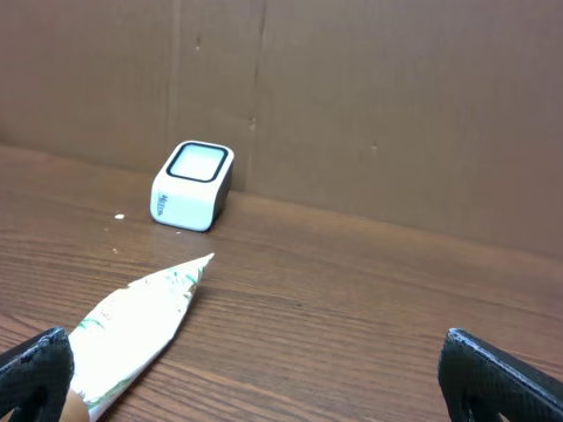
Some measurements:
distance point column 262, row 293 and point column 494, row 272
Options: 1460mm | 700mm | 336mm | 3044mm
336mm
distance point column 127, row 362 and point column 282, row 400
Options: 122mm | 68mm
122mm
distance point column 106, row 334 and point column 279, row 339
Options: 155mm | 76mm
155mm
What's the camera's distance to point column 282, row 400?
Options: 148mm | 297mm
297mm
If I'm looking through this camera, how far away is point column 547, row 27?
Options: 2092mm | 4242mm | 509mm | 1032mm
509mm
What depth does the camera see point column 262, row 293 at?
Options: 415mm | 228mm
415mm
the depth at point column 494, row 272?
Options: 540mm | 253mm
540mm
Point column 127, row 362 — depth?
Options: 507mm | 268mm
268mm
